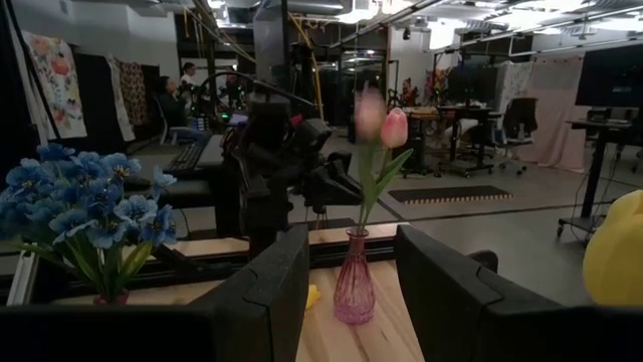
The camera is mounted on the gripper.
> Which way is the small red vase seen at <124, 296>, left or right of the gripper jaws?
left
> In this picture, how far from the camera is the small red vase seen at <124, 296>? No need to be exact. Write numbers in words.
thirty-nine centimetres
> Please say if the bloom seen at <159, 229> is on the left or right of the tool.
left
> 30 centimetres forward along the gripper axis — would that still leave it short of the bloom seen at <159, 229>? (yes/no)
no
